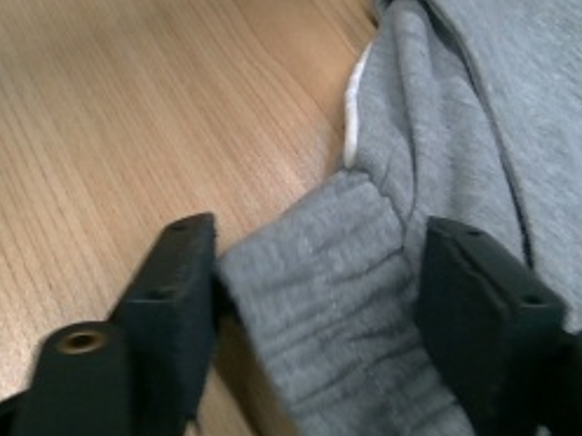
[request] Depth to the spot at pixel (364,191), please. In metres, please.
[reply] Close to 0.103 metres.
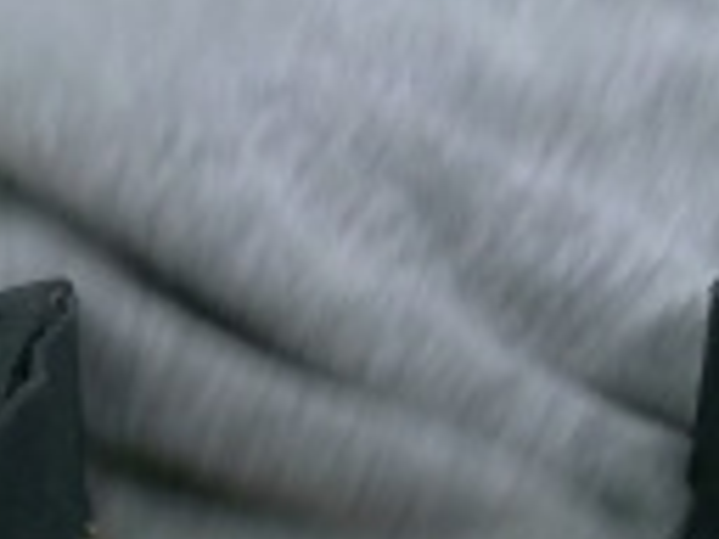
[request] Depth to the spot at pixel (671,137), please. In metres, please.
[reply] Close to 0.129 metres.
